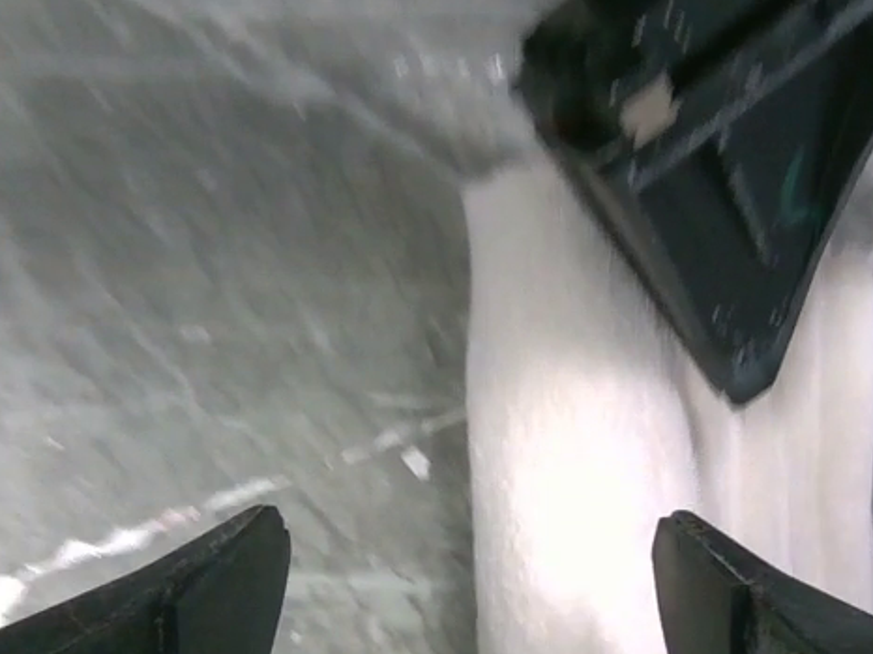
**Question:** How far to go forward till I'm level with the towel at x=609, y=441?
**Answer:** 50 mm

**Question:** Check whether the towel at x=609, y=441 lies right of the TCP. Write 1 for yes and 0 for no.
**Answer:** 1

